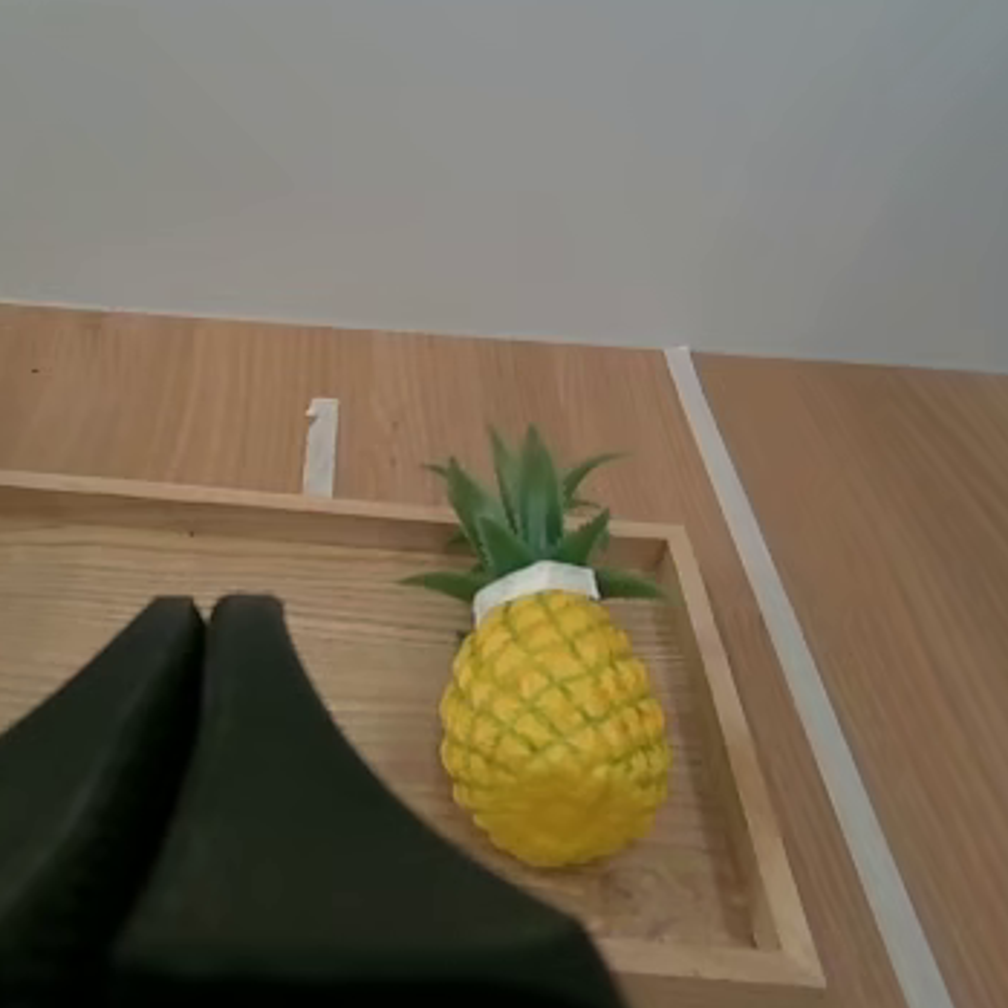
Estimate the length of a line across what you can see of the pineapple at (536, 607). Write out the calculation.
Real span ≈ 12.3 cm
Edge pixels: (504, 444), (587, 861)
Apparent span = √((587 − 504)² + (861 − 444)²) = 425 px
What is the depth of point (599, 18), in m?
0.452
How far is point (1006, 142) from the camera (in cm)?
47.5
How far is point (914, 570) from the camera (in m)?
0.416
